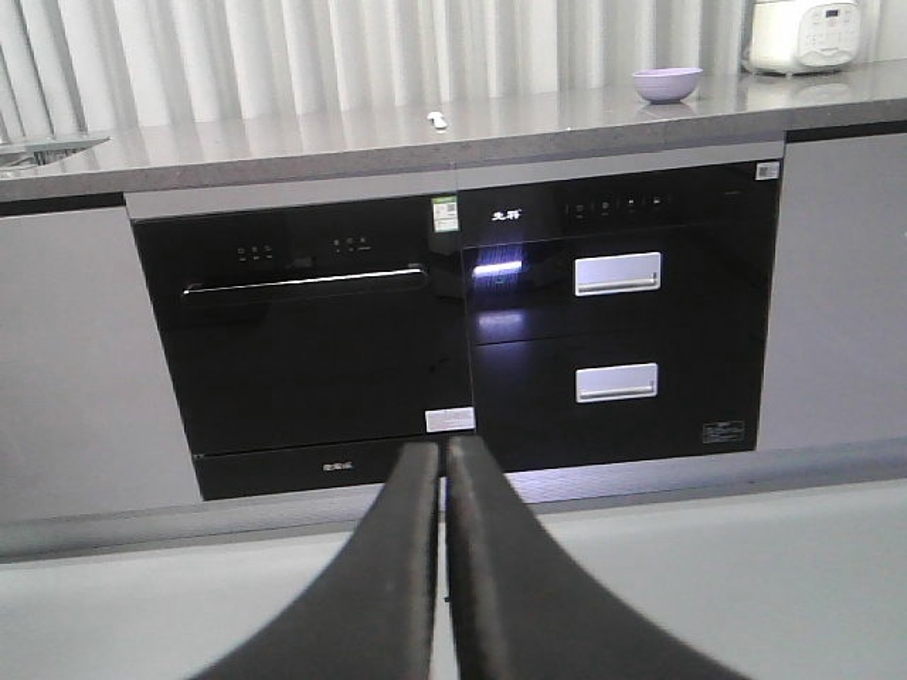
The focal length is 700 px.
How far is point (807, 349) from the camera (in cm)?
142.3
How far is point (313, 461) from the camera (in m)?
1.479
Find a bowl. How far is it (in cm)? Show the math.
Pixel: (662, 85)
Edge pixels: (635, 85), (696, 85)
Apparent size = 696 - 635 = 61 px
Actual size: about 11.3 cm
Depth = focal length * actual size / apparent size = 700 * 11.3 / 61 = 129.7 cm
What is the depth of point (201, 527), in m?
1.545
